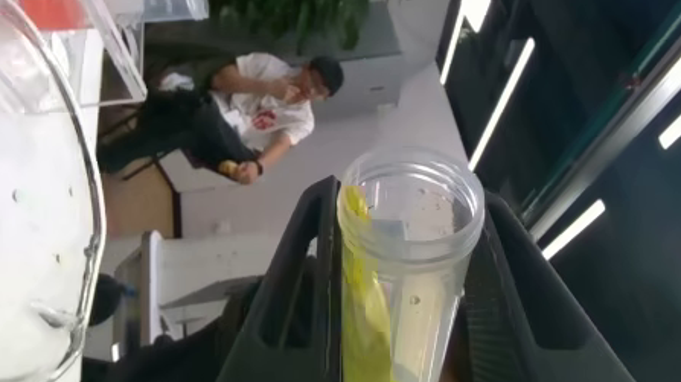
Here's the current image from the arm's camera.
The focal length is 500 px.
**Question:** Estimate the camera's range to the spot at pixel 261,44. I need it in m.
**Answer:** About 3.225 m from the camera.

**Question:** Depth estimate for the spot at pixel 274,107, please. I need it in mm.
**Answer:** The spot at pixel 274,107 sits about 2478 mm away.

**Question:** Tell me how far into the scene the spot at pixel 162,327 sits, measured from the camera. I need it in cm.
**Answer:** About 185.6 cm.

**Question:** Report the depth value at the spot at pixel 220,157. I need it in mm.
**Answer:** Its depth is about 2106 mm.

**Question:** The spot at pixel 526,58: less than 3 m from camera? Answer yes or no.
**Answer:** no

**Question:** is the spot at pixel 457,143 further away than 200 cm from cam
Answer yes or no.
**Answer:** yes

